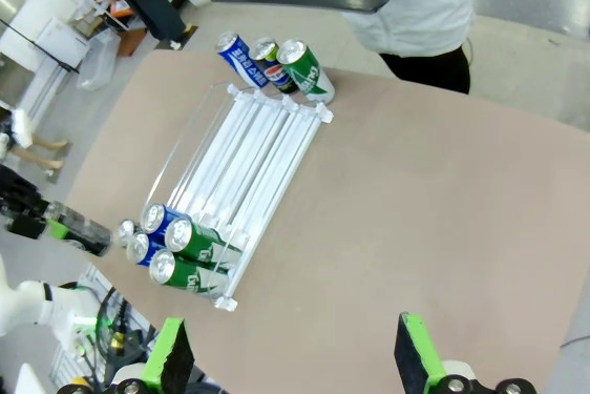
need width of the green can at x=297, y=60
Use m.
0.048 m.
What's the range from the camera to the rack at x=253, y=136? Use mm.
715 mm.
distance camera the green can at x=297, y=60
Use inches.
22.3 in.
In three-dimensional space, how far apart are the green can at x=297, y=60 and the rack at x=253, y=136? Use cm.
19.5 cm.
